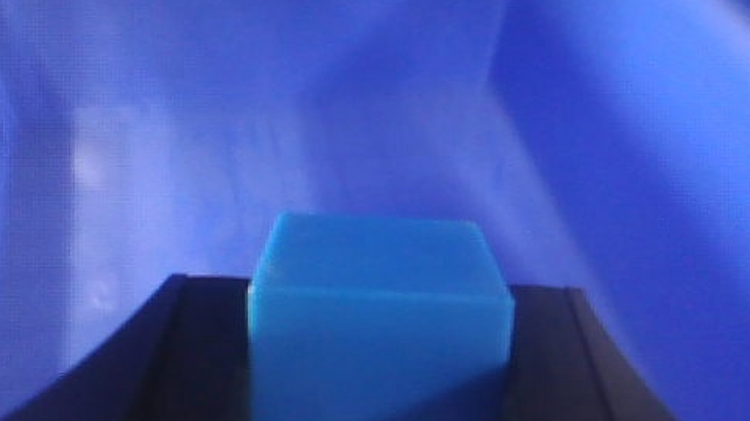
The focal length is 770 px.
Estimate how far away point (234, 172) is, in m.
0.449
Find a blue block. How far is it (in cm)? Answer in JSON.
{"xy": [382, 315], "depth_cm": 9.3}
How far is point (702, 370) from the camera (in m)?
0.331
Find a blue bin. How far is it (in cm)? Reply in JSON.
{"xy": [150, 45], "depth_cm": 44.7}
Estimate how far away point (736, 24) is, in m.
0.293
